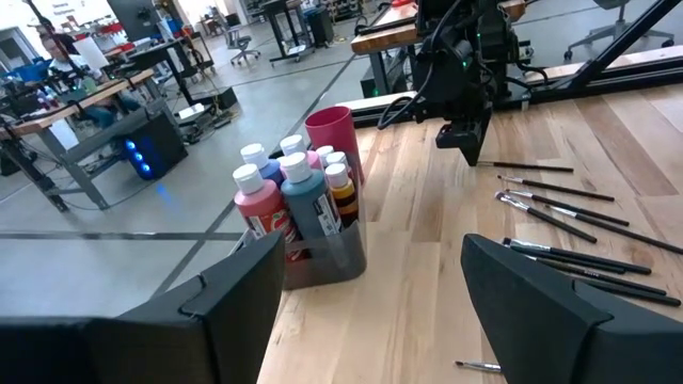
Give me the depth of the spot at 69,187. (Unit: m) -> 3.097 metres.
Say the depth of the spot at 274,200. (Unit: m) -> 0.377 metres.
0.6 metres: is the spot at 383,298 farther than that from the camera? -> No.
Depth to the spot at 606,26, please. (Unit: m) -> 3.225 metres.
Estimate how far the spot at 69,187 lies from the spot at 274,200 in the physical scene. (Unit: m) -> 3.631 metres.
